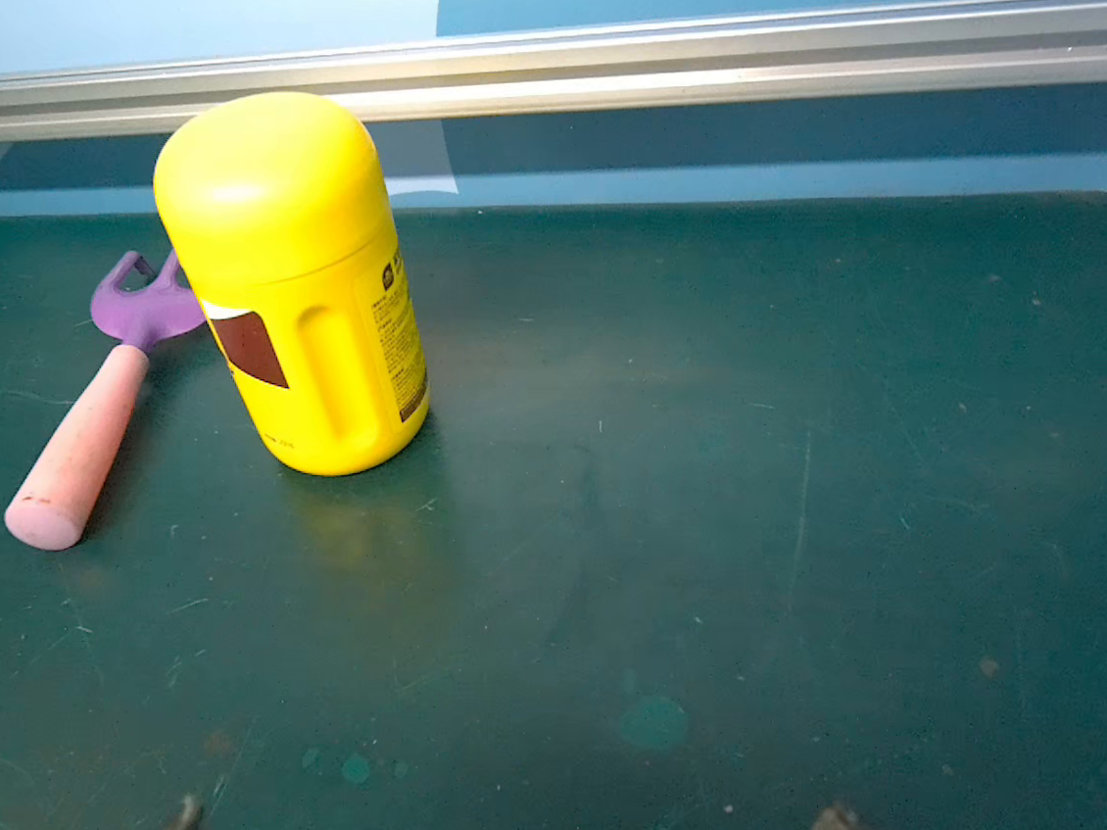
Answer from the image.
Q1. need width of the yellow jar
A1. 6.8 centimetres

Q2. Checking: how far is the yellow jar from my camera right now?
A2. 19.8 centimetres

